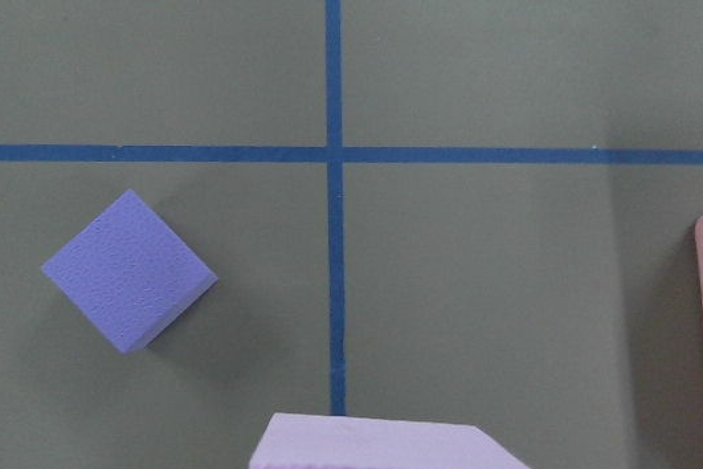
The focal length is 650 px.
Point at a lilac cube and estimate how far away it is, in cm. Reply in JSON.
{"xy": [127, 269], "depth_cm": 33.2}
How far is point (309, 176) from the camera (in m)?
0.409
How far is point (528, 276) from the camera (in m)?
0.427
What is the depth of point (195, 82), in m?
0.402
